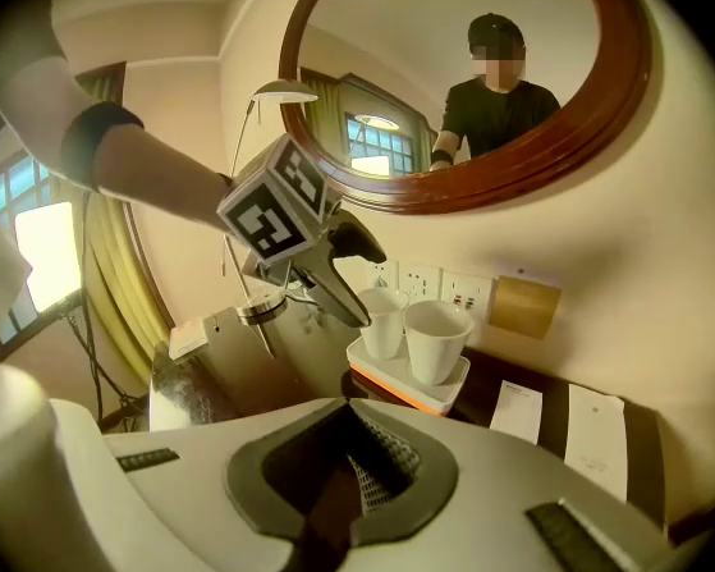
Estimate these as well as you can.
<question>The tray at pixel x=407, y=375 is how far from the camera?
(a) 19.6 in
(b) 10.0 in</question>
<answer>(b) 10.0 in</answer>
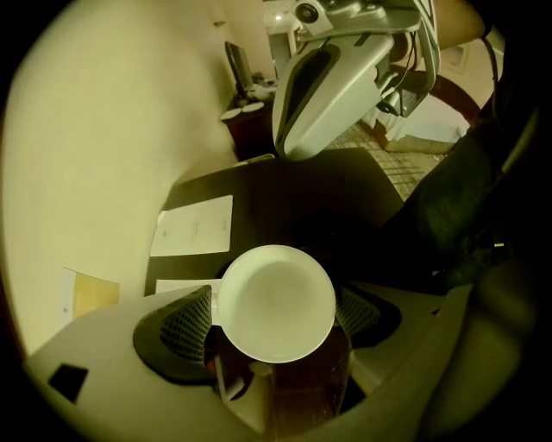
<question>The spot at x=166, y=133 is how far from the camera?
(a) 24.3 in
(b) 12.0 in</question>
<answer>(b) 12.0 in</answer>
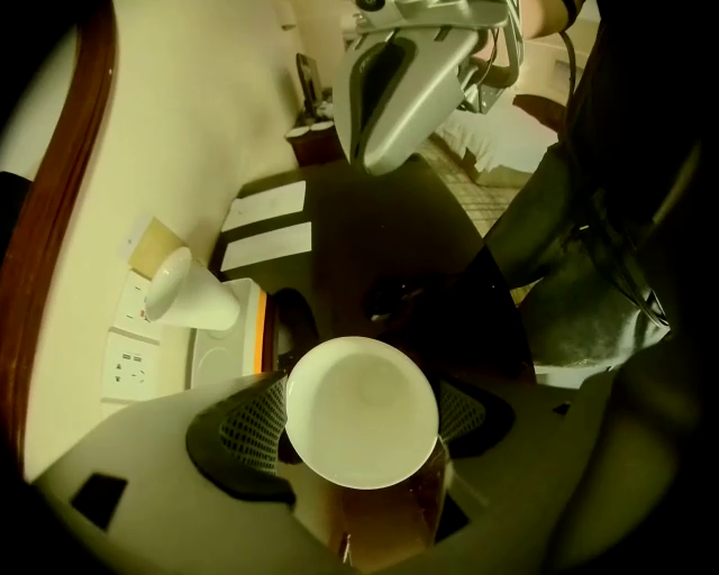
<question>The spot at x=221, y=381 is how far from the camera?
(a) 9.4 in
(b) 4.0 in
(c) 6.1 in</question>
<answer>(c) 6.1 in</answer>
